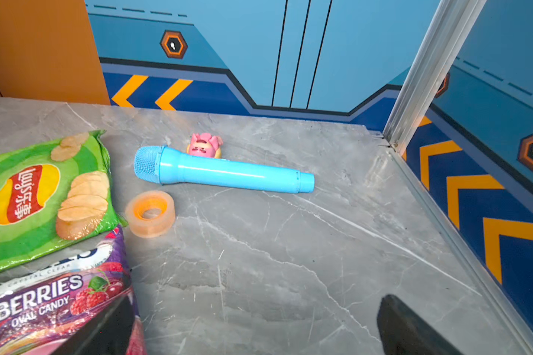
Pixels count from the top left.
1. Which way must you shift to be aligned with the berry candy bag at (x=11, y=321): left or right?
Left for the berry candy bag at (x=11, y=321).
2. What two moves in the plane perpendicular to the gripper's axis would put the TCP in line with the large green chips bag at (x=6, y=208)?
The gripper should go 267 mm left and 75 mm down.
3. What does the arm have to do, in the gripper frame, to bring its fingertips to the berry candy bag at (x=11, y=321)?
In the gripper's own frame, the offset from the fingertips to the berry candy bag at (x=11, y=321) is 167 mm left, 82 mm down and 50 mm forward.
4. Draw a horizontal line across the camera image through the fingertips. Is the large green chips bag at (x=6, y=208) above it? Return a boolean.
True.
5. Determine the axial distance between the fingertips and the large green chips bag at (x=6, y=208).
165 mm or so.
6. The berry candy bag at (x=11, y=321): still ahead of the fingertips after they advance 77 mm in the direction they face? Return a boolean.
False
